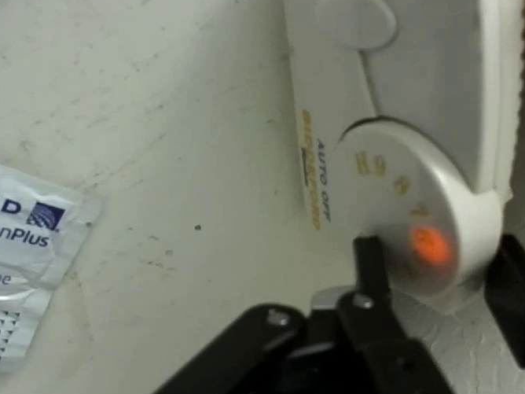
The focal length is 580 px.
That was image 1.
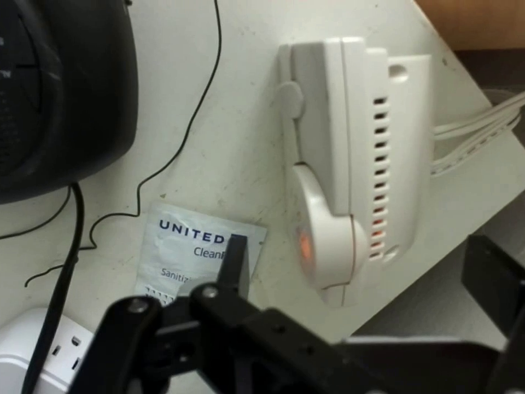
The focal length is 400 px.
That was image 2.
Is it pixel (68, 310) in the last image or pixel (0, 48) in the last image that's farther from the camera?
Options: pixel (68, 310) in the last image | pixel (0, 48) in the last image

pixel (68, 310) in the last image

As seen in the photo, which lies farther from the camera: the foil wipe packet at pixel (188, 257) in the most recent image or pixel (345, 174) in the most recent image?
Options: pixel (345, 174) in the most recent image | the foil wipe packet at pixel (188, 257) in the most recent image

the foil wipe packet at pixel (188, 257) in the most recent image

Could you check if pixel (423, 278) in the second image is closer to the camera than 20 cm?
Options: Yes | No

No

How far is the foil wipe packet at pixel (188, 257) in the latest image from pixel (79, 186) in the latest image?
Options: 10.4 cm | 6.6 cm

6.6 cm

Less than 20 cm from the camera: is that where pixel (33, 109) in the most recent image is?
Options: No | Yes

Yes

